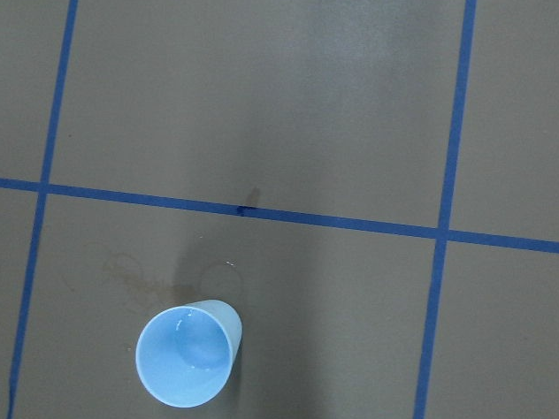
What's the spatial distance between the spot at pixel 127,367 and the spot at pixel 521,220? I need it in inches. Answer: 15.5 in
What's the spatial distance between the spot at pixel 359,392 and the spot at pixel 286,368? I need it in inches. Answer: 2.8 in
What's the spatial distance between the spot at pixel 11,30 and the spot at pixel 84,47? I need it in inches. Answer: 3.0 in
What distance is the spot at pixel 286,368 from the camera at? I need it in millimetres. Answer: 381 mm
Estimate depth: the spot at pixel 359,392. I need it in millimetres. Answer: 379 mm
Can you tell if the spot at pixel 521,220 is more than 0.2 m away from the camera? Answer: yes
